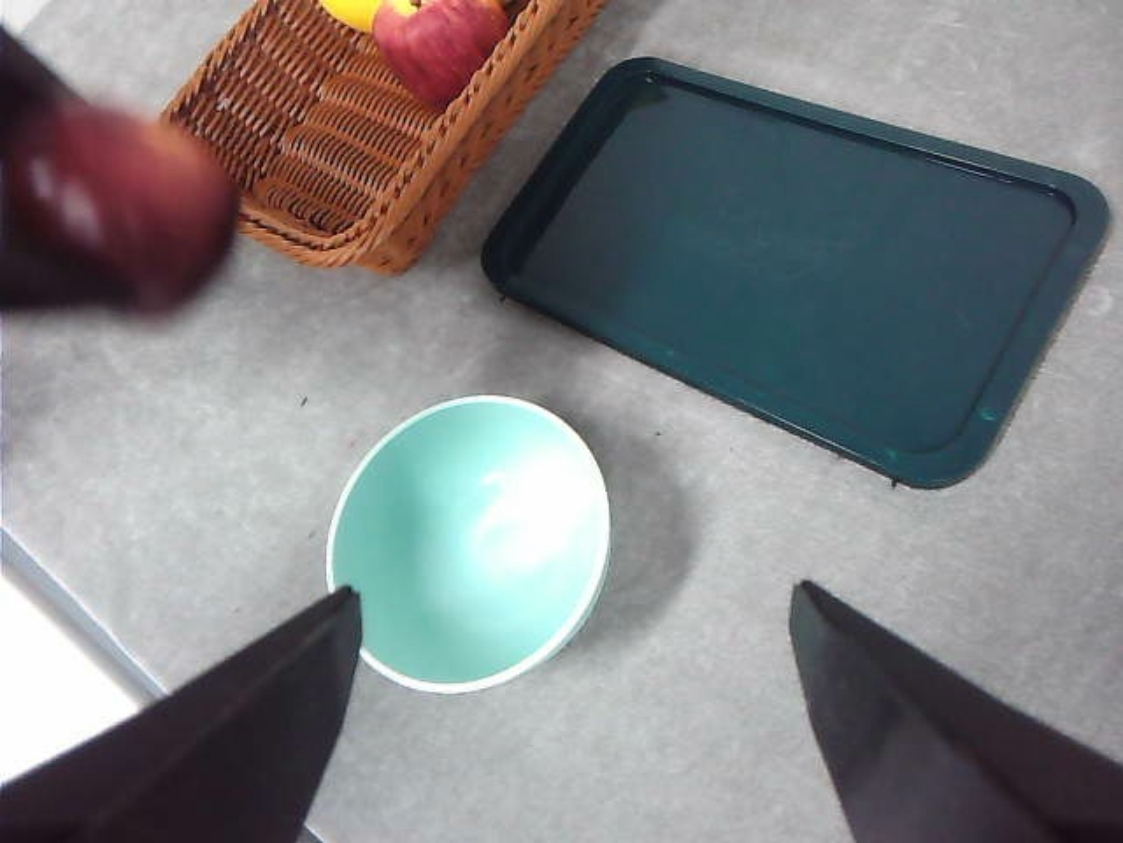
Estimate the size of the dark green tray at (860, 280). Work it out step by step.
Physical size ≈ 26.9 cm
Edge pixels: (563, 131), (1039, 352)
Size in the image = √((1039 − 563)² + (352 − 131)²) = 525 px
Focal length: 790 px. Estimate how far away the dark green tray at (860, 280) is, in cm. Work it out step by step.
Distance from the camera = focal length × physical size ÷ size in the image = 790 × 26.9 ÷ 525 = 40.5 cm
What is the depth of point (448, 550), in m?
0.372
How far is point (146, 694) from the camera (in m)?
0.392
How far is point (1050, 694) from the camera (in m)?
0.287
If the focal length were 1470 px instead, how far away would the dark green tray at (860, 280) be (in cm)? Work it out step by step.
Distance from the camera = focal length × physical size ÷ size in the image = 1470 × 26.9 ÷ 525 = 75.3 cm
